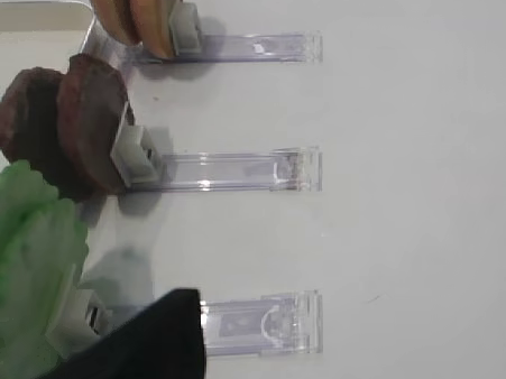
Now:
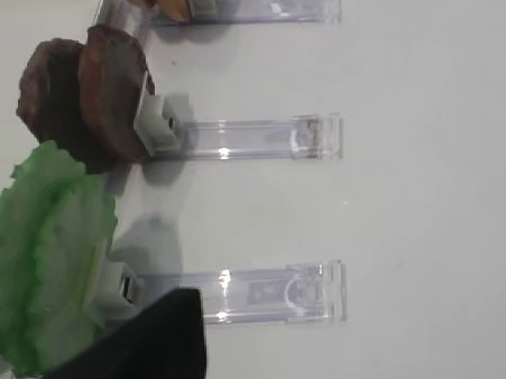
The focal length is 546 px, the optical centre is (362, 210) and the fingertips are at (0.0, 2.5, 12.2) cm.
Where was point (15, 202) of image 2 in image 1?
out of view
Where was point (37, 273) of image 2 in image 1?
[1, 291]
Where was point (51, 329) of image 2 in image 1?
[10, 352]
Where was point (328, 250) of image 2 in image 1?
[306, 279]
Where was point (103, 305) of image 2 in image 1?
[67, 333]
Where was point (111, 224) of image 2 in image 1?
[82, 253]
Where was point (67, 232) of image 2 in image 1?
[35, 252]
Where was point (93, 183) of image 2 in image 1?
[66, 206]
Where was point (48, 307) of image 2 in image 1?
[10, 329]
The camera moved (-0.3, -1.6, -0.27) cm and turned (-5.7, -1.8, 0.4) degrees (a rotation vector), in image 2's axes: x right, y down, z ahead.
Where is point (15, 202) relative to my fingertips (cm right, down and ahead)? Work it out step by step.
Match in image 1: out of view, so can't triangulate
Estimated depth ≈ 24.8 cm
Right of the camera ≈ -15.6 cm
Down from the camera ≈ -0.4 cm
Offset = (right, down, depth) − fingertips = (-15.6, -0.4, 24.8) − (0.0, 2.5, 12.2) = (-15.6, -2.9, 12.6) cm
Between the fingers? no
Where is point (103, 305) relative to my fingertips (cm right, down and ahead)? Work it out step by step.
Match in image 1: (67, 333)
Lens distortion: small
Corrected for the turn = (67, 333) rotated by (5.7, 1.8, -0.4) degrees = (94, 277)
Shift in y = 277 − 305 = -28 px
Pixels from centre = 277 − 210 = 67 px
Depth = (focal length × move down − pixels from centre × move ahead) ÷ shift = (546 × (-1.6) − 67 × (-0.27)) ÷ (-28) = (-873.6 − (-18.09)) ÷ (-28) = -855.51 ÷ (-28) = 30.6 cm
Right of the camera ≈ -14.3 cm
Down from the camera ≈ 5.3 cm
Offset = (right, down, depth) − fingertips = (-14.3, 5.3, 30.6) − (0.0, 2.5, 12.2) = (-14.3, 2.8, 18.4) cm
Between the fingers? no
